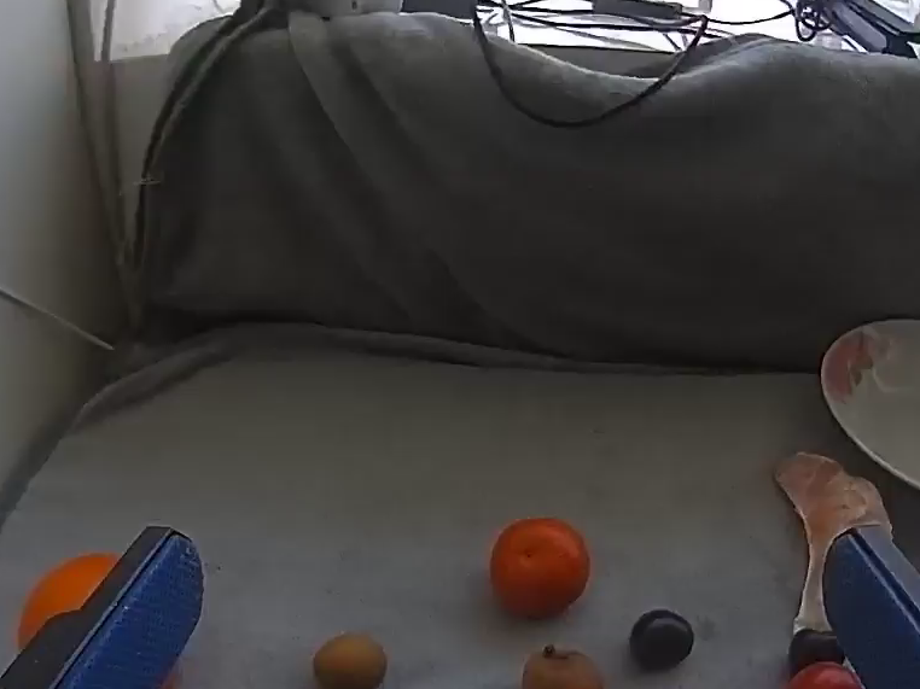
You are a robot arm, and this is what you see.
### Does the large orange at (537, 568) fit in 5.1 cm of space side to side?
yes

